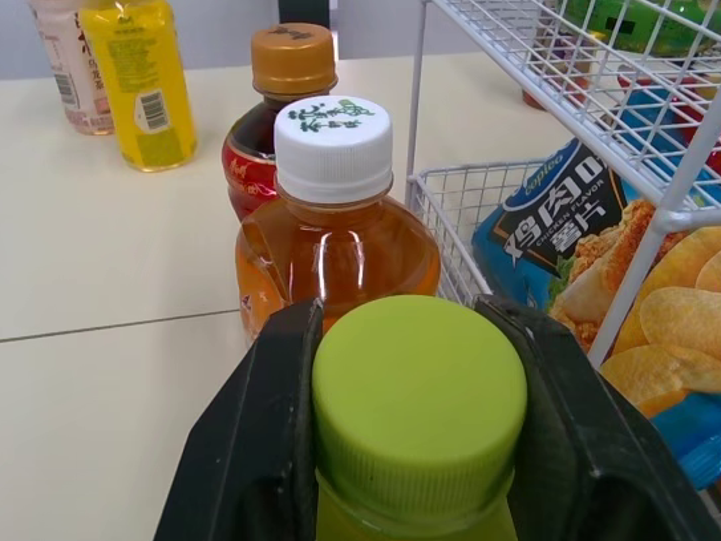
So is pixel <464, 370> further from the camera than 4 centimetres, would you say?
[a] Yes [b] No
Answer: [a] Yes
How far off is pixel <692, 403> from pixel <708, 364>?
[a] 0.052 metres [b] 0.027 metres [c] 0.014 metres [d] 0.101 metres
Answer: [c] 0.014 metres
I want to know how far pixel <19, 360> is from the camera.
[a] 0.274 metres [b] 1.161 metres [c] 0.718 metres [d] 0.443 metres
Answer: [a] 0.274 metres
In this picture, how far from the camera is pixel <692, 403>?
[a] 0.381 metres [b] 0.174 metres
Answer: [b] 0.174 metres
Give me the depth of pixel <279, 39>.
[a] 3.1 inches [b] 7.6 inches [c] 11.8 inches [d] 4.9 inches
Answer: [b] 7.6 inches
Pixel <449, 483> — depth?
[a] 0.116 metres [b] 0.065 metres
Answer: [b] 0.065 metres
